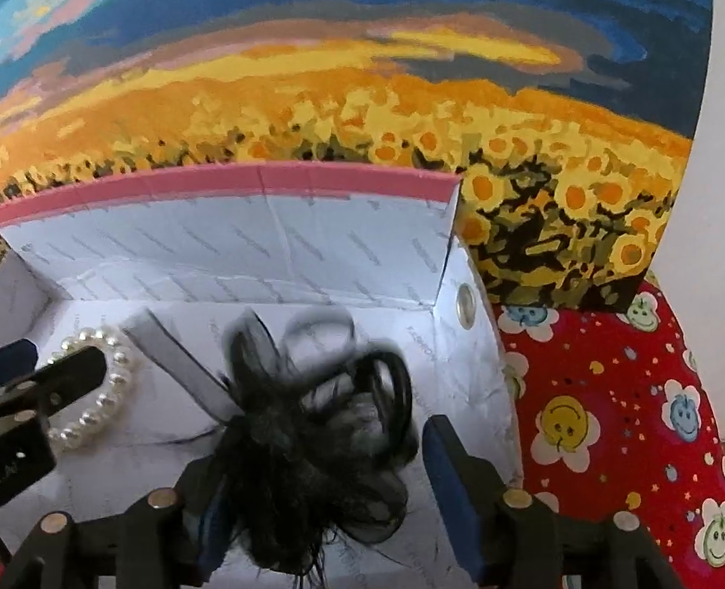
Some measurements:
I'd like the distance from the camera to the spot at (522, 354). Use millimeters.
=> 186
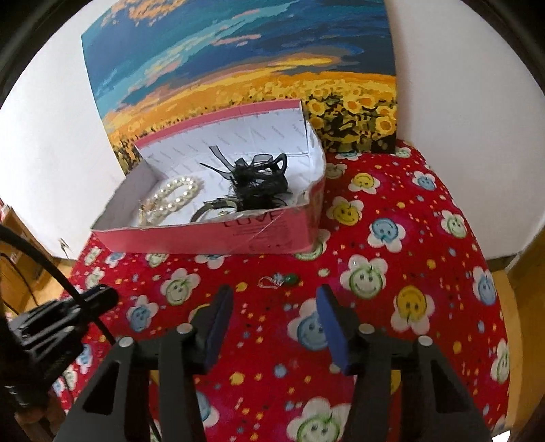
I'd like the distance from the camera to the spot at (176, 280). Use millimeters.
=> 179
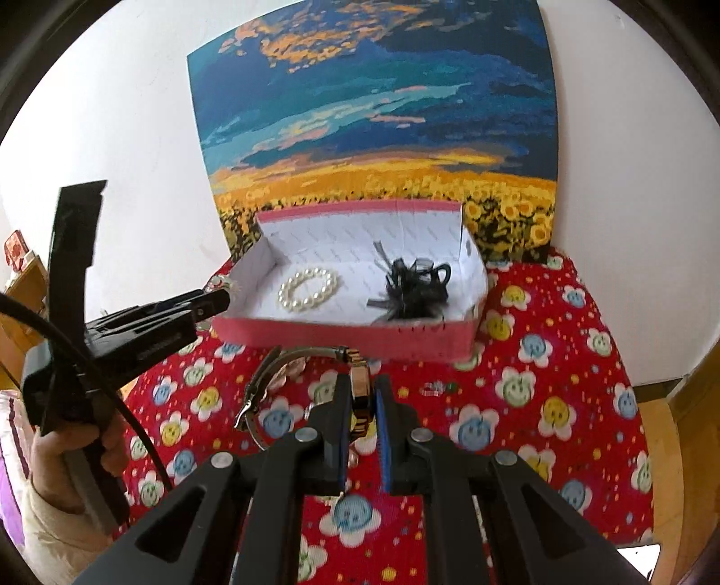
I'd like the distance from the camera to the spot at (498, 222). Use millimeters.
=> 304
